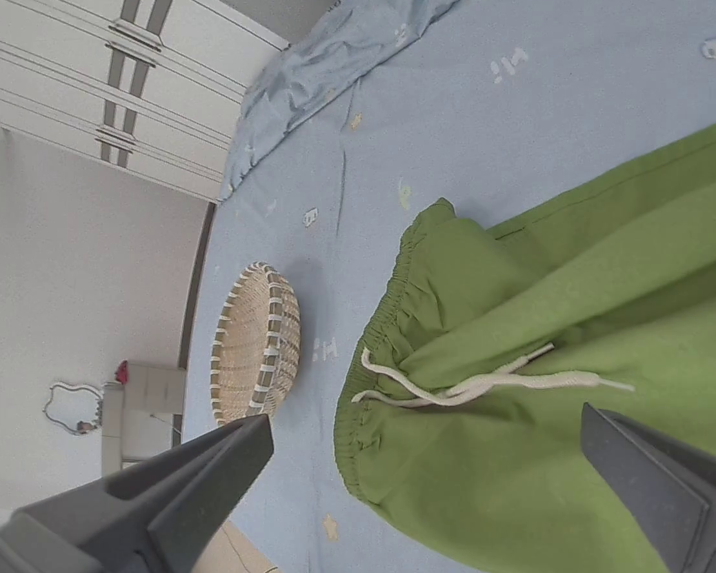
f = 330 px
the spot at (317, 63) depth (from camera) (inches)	25.6
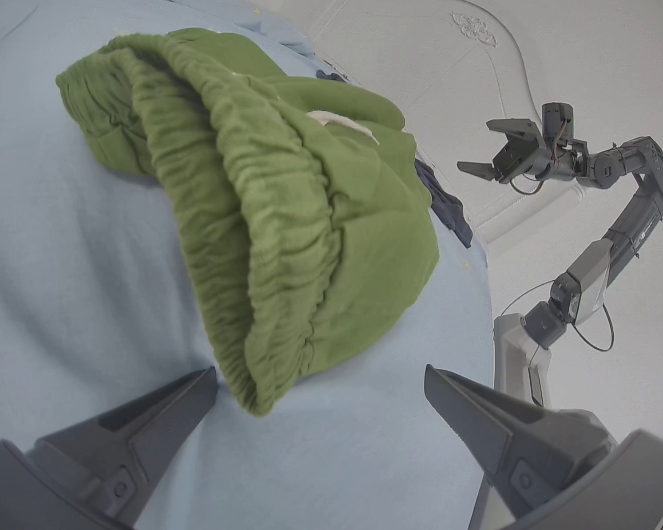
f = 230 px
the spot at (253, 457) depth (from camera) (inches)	2.6
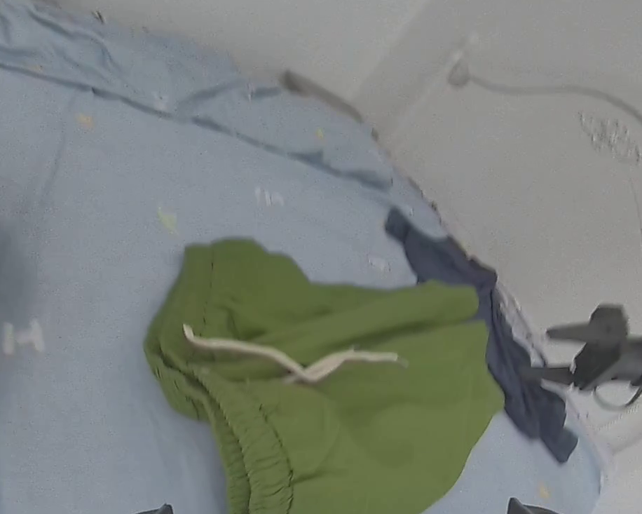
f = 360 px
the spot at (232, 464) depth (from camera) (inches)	7.5
